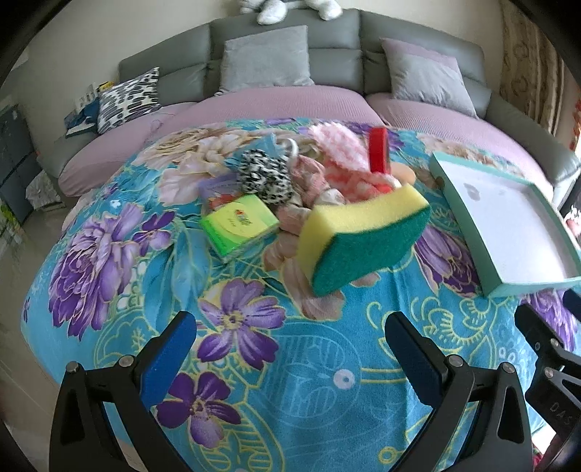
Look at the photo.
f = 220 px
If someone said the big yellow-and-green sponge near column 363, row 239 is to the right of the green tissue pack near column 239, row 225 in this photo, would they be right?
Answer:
yes
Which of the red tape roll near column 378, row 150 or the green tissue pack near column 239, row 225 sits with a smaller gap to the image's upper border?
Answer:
the red tape roll
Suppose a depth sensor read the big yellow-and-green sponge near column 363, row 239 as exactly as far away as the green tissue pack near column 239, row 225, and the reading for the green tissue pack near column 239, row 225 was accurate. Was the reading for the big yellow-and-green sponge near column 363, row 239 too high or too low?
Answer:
too high
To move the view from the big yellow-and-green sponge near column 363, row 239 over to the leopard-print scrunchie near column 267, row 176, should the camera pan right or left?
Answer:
left
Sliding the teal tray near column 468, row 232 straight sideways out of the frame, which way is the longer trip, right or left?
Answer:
left
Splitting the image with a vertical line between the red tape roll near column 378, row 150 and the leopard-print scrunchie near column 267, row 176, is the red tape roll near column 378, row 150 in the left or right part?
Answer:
right
